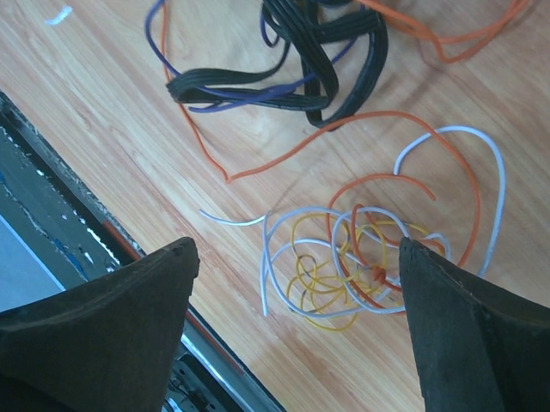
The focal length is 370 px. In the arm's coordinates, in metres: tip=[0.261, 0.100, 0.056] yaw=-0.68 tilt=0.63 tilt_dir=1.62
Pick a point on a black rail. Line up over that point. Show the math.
Black rail: at (51, 197)
Spot straight below the gripper: (340, 203)
Error right in the image: about -0.286 m
Error up in the image: about -0.050 m
Image right, in the arm's axes = (cos(yaw), sin(yaw)) = (cos(-0.68), sin(-0.68)) = (0.778, -0.629)
Image up, in the arm's axes = (-sin(yaw), cos(yaw)) = (0.629, 0.778)
Move = error right * image right + error up * image up = -0.286 * (0.778, -0.629) + (-0.050) * (0.629, 0.778) = (-0.254, 0.141) m
Target = tip + move = (0.261, 0.100) + (-0.254, 0.141) = (0.007, 0.241) m
Length of the move = sqrt((-0.254)^2 + 0.141^2) = 0.291 m
Lined up to begin with (within 0.02 m)? 0.291 >= 0.02, so no
